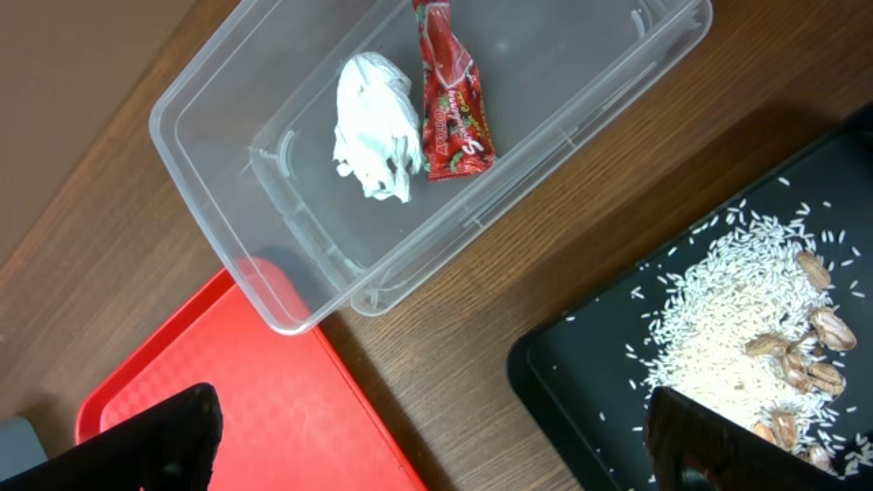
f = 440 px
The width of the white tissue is 6 centimetres.
